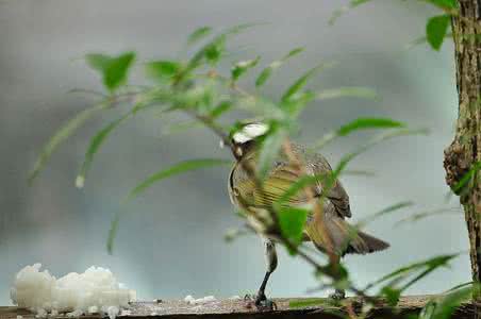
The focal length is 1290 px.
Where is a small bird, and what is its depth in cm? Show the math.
Position in the image: (278, 186)
Opposite edges: (231, 141), (369, 252)
Span in pixels = sqrt((369 - 231)^2 + (252 - 141)^2) = 177 px
True span: about 13.5 cm
Depth = focal length * true span / span in pixels = 1290 * 13.5 / 177 = 98.4 cm
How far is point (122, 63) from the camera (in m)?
0.523
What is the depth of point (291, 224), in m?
0.545
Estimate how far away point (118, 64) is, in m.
0.524
